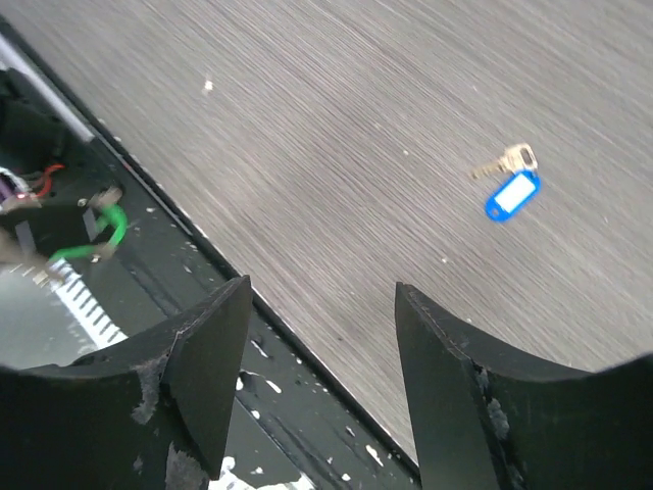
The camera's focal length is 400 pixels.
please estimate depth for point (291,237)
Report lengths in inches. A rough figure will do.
13 in
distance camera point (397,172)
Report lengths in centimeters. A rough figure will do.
33 cm
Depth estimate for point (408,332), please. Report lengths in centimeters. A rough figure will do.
12 cm
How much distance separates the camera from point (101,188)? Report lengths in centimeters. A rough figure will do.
37 cm
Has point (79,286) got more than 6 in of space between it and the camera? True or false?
True
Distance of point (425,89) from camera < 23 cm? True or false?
False
